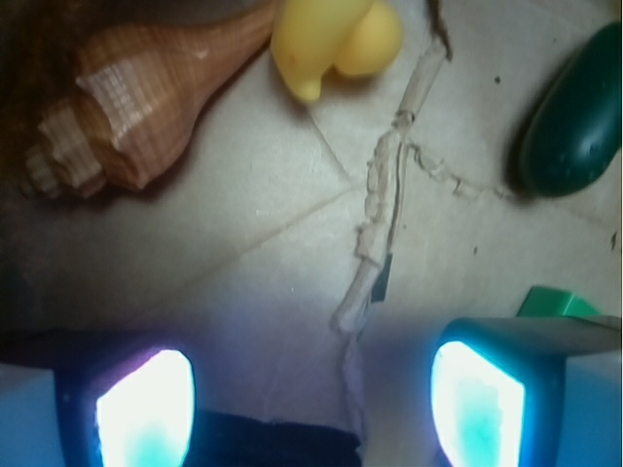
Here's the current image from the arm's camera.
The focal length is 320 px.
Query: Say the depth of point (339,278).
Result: Point (339,278) is at a depth of 3.8 in.
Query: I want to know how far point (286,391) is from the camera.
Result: In camera coordinates, point (286,391) has a depth of 3.8 in.
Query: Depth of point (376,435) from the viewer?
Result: The depth of point (376,435) is 3.8 in.
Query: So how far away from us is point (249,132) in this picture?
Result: From where the picture was taken, point (249,132) is about 3.8 in away.
